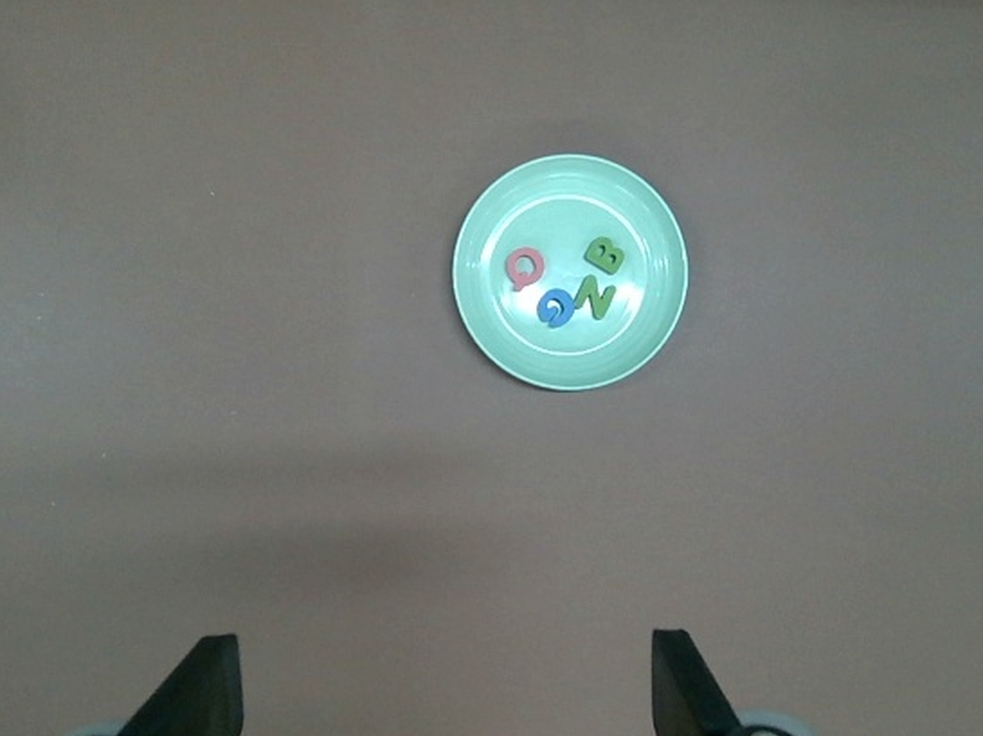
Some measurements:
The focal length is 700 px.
The green plate — how wide is it in reality? Round it.
0.20 m.
What depth does the camera see the green plate at? Round it.
0.60 m.
